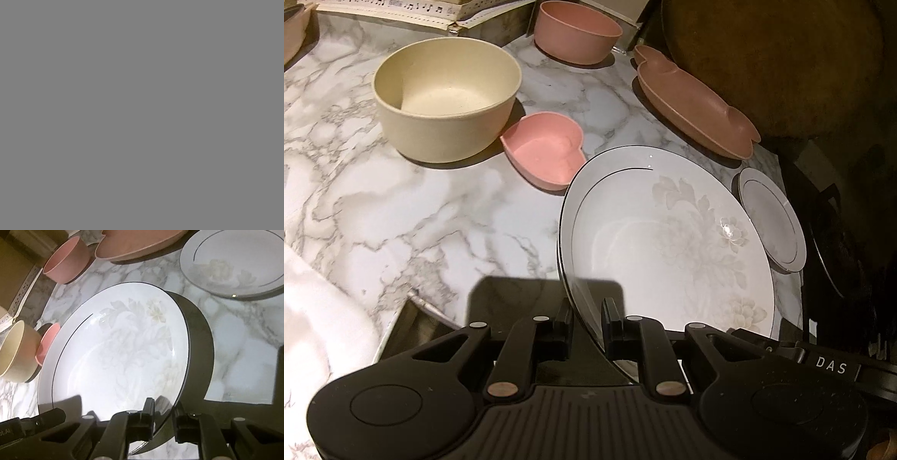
Say which is more distant from the camera: the long pink dish at (149, 233) or pixel (170, 258). Tell me briefly. The long pink dish at (149, 233), I'd say.
How far does the camera sit from pixel (171, 453)? [centimetres] Tell me briefly. The camera is 14.7 cm from pixel (171, 453).
What's the camera depth reading for pixel (72, 275)? [centimetres] Tell me briefly. I'd say 38.7 cm.
Looking at this photo, would you say pixel (26, 246) is nearer to the camera than pixel (187, 396)? Yes or no? no
What's the z-distance of pixel (224, 332) from the camera? [centimetres] Tell me briefly. Roughly 17.3 cm from the viewpoint.
